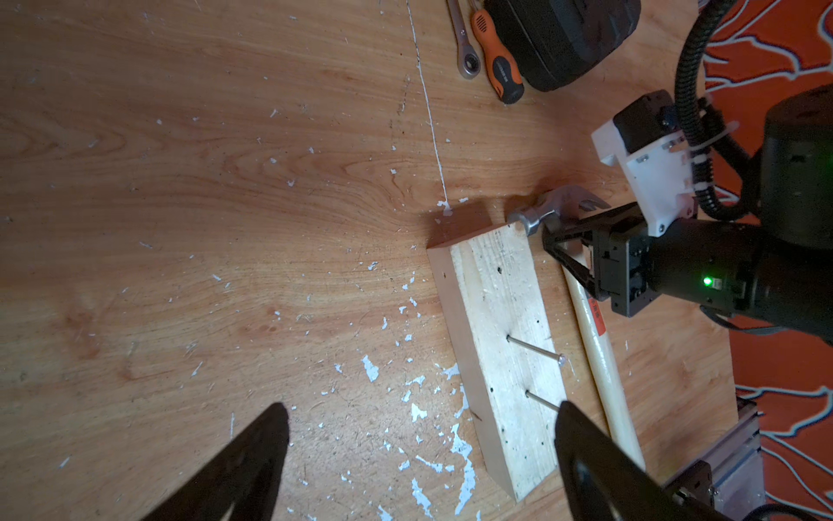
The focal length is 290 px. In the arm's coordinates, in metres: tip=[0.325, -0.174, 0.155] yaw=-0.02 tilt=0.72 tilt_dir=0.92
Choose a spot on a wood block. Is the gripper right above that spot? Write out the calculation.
Wood block: pixel (481, 266)
Spot straight below the gripper: (337, 341)
Error right in the image: about 0.102 m
Error up in the image: about 0.052 m
Image right, in the arm's axes = (cos(yaw), sin(yaw)) = (cos(-0.02), sin(-0.02)) = (1.000, -0.020)
Image up, in the arm's axes = (-sin(yaw), cos(yaw)) = (0.020, 1.000)
Move = error right * image right + error up * image up = 0.102 * (1.000, -0.020) + 0.052 * (0.020, 1.000) = (0.103, 0.050) m
Goal = tip + move = (0.325, -0.174) + (0.103, 0.050) = (0.428, -0.124) m
Length of the move = sqrt(0.103^2 + 0.050^2) = 0.114 m
Lined up (within 0.02 m)? 0.114 >= 0.02, so no
